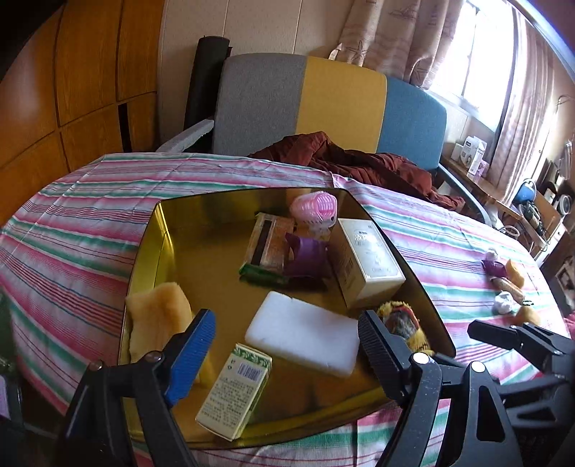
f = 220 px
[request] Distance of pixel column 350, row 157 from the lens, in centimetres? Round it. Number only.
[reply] 59
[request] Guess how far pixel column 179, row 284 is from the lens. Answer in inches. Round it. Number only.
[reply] 9
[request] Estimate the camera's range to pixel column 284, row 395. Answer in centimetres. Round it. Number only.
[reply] 16
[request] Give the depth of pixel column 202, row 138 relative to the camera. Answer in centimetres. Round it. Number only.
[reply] 91
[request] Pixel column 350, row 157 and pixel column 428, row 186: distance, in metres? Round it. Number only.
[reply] 0.28
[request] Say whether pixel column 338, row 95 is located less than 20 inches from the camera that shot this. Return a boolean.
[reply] false
